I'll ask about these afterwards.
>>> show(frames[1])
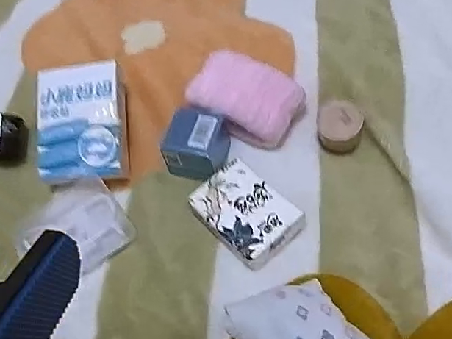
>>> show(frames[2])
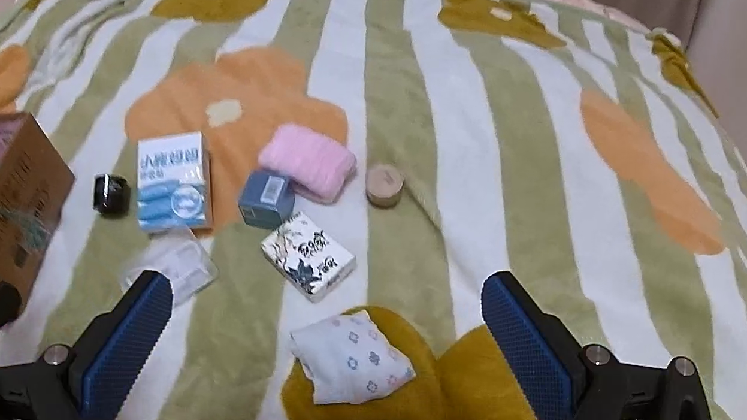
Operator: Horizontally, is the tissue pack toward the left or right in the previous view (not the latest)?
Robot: Left
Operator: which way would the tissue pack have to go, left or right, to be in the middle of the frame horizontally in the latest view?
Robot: Right
